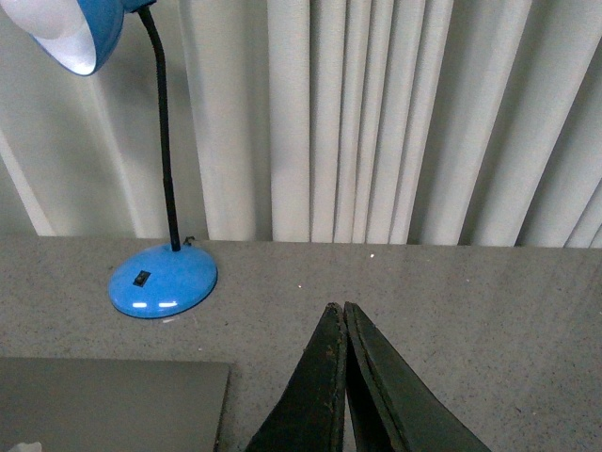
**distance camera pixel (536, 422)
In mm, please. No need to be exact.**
345 mm

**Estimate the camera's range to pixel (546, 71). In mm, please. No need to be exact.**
451 mm

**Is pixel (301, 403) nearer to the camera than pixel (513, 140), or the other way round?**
Pixel (301, 403)

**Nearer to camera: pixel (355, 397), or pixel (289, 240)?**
Pixel (355, 397)

